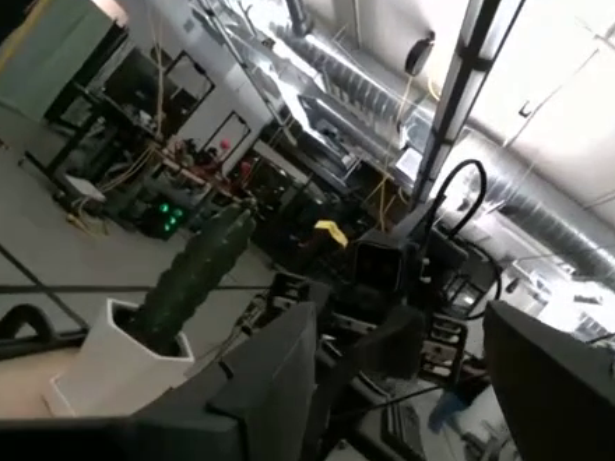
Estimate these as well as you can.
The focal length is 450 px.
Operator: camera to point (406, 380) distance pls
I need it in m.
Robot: 0.37 m.
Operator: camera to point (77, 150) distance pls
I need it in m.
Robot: Looks like 4.74 m.
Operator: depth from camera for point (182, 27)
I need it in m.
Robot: Close to 5.55 m.
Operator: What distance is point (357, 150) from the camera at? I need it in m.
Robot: 5.76 m, roughly.
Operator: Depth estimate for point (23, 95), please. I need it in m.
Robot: About 5.24 m.
